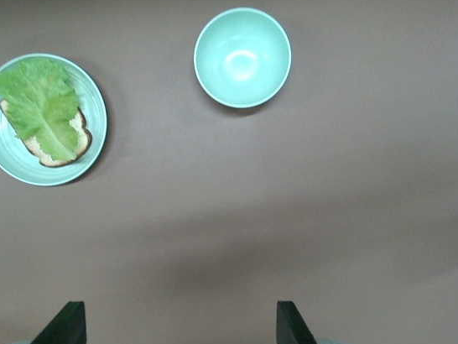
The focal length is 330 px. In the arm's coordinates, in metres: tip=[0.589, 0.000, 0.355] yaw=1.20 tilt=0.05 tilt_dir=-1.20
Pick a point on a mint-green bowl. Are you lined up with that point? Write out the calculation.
Mint-green bowl: pixel (243, 48)
Going straight down, the gripper lands at: (203, 197)
Offset right in the picture ≈ 0.063 m
Offset up in the picture ≈ 0.226 m
Picture right, in the arm's axes = (cos(yaw), sin(yaw)) = (cos(1.20), sin(1.20)) = (0.362, 0.932)
Picture up, in the arm's axes = (-sin(yaw), cos(yaw)) = (-0.932, 0.362)
Move = offset right × picture right + offset up × picture up = 0.063 × (0.362, 0.932) + 0.226 × (-0.932, 0.362) = (-0.188, 0.141) m
New position = tip + move = (0.589, 0.000) + (-0.188, 0.141) = (0.401, 0.141) m
Length of the move = √((-0.188)² + 0.141²) = 0.235 m
Lined up (within 0.02 m)? 0.235 ≥ 0.02, so no
